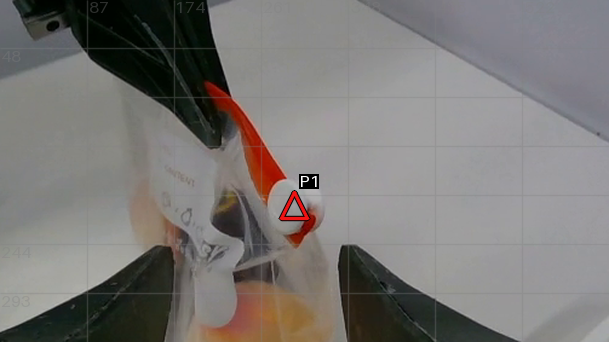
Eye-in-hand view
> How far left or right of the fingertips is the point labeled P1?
Right: 0.4 inches
